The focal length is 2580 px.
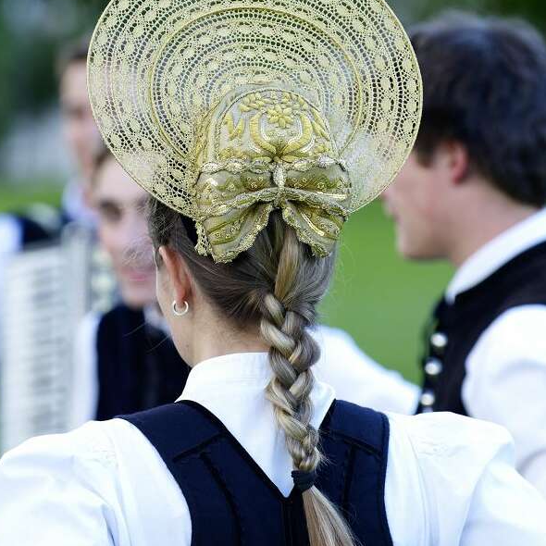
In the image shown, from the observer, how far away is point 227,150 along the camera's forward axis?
349cm

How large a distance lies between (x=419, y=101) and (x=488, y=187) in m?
1.70

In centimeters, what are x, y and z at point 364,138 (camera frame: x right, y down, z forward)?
(13, -20, 378)

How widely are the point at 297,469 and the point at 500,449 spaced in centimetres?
42

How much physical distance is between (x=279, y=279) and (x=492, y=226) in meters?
2.04

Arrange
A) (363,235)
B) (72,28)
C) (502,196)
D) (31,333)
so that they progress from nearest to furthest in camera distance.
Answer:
(502,196)
(31,333)
(72,28)
(363,235)

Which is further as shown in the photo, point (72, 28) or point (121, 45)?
point (72, 28)

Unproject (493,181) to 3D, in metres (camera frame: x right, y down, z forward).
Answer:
(0.47, -0.19, 5.45)

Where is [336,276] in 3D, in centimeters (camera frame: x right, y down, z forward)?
(10, 0, 387)

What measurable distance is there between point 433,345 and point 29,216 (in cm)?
282

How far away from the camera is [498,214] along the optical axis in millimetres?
5469

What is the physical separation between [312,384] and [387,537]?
24 cm

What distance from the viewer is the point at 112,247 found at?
661 cm

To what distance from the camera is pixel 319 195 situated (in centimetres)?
351

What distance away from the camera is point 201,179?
3503mm

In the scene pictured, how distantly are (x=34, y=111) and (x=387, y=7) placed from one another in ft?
181

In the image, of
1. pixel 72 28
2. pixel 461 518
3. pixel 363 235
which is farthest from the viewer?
pixel 363 235

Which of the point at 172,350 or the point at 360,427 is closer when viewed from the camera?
the point at 360,427

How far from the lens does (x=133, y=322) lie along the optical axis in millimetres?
6271

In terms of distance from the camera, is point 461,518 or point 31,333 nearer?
point 461,518

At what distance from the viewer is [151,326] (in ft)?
20.1

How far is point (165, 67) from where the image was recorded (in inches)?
143

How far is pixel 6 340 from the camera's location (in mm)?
8065
